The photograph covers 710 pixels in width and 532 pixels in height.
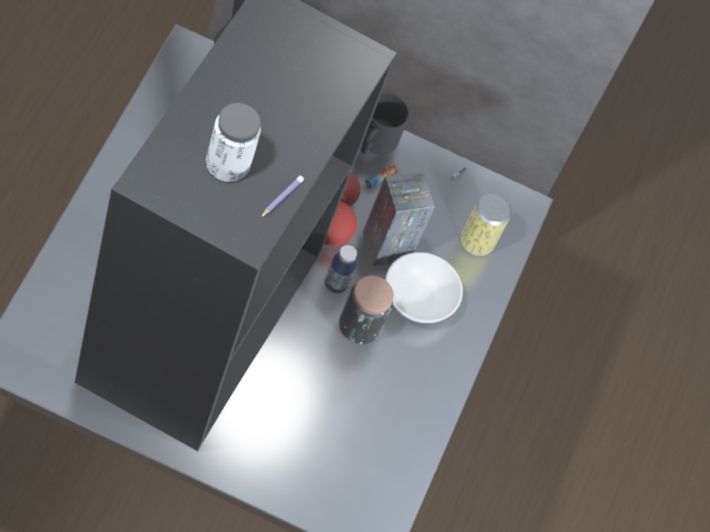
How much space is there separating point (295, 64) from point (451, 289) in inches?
29.03

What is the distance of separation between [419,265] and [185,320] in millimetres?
696

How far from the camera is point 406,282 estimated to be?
3.705 m

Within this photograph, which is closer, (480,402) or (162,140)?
(162,140)

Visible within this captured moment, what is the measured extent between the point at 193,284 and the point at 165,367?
29.2 centimetres

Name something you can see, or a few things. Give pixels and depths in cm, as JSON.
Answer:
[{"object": "pen", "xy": [283, 195], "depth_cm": 297.4}, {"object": "mug", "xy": [386, 125], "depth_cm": 386.5}]

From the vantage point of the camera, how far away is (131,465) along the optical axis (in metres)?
4.298

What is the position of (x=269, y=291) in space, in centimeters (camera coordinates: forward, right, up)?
(326.3, -13.7, -4.1)

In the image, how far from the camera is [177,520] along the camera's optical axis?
425.7 centimetres

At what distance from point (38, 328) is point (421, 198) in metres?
0.703

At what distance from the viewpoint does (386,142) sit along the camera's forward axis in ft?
12.462

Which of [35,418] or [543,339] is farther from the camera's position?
[543,339]

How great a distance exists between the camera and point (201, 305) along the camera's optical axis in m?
3.068

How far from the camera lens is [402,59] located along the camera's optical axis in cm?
422.1

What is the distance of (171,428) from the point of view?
3.442m

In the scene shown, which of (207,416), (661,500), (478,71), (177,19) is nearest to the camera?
(207,416)

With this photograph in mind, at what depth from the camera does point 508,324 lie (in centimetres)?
465.2

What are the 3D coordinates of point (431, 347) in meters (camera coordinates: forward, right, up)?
(3.655, 0.138, -0.146)
